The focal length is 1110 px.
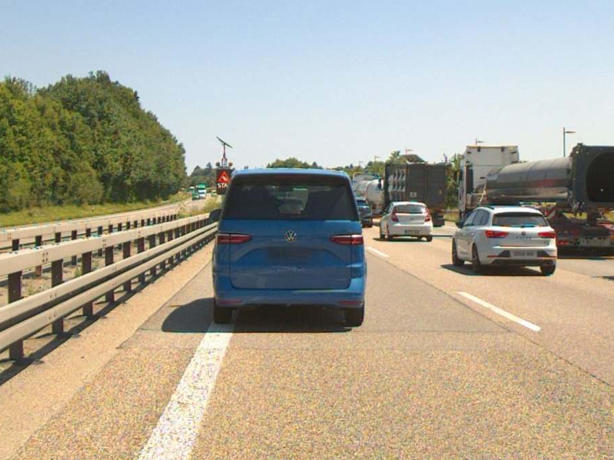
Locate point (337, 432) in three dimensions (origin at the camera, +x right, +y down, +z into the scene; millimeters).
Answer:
(200, 1275, 7347)

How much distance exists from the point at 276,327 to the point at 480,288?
23.7 feet

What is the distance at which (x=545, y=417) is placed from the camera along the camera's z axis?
7915 mm

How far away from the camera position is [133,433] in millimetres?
7278

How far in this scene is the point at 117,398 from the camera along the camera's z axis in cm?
857

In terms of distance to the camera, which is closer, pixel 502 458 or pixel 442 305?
pixel 502 458

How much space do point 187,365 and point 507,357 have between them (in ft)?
10.4

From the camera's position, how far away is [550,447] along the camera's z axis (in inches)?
274

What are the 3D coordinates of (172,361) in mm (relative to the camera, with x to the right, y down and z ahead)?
(-1278, 1187, 10501)

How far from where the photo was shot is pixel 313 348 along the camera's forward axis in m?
11.5

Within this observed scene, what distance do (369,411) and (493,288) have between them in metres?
11.9

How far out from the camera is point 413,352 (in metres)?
11.3

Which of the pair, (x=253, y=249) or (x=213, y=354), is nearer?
(x=213, y=354)

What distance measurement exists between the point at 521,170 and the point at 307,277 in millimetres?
28501

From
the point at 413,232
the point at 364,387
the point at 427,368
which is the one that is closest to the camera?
the point at 364,387

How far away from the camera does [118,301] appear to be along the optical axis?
16200mm

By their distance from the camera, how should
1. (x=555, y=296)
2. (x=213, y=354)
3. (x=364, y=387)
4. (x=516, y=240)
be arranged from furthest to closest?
(x=516, y=240) → (x=555, y=296) → (x=213, y=354) → (x=364, y=387)

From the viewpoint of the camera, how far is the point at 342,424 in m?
7.65

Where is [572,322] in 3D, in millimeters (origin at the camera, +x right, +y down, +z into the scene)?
(3362, 1124, 14037)

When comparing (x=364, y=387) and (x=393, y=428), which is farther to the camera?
(x=364, y=387)

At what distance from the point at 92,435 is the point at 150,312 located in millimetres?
7852

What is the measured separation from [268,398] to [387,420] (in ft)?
3.85

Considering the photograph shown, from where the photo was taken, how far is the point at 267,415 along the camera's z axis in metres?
7.87
